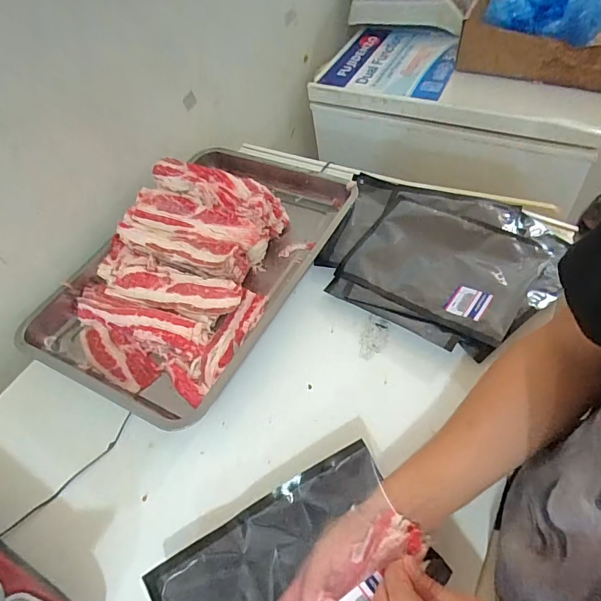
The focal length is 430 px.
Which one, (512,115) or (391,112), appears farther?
(391,112)

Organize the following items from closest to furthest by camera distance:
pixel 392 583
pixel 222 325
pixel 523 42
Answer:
1. pixel 392 583
2. pixel 222 325
3. pixel 523 42

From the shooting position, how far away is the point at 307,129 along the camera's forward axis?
3.550 feet

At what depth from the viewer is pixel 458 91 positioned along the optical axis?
34.08 inches

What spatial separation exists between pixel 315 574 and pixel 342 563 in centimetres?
2.9

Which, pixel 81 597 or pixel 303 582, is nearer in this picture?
pixel 303 582

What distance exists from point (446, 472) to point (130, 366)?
1.411 feet

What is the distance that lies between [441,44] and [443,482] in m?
0.947

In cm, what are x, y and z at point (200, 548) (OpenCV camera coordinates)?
(-9.8, 24.3, 43.1)

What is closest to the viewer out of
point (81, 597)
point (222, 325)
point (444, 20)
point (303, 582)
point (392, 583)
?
point (392, 583)

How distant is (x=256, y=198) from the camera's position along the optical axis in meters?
0.658

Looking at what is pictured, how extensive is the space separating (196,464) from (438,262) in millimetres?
421

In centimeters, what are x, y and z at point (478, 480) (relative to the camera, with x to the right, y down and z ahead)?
(17.2, 17.5, 41.6)

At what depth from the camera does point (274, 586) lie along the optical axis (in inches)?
16.08

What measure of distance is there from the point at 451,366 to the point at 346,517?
0.230 m

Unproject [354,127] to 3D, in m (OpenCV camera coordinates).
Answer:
(0.127, -0.412, 1.013)

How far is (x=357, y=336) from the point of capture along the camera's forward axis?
59.8 cm

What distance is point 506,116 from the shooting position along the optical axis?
0.831 metres

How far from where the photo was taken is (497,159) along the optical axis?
900 millimetres

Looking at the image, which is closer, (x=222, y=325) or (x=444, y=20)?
(x=222, y=325)

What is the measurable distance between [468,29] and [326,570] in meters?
0.888

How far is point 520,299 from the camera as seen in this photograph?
554mm

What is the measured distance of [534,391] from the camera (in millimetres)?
419
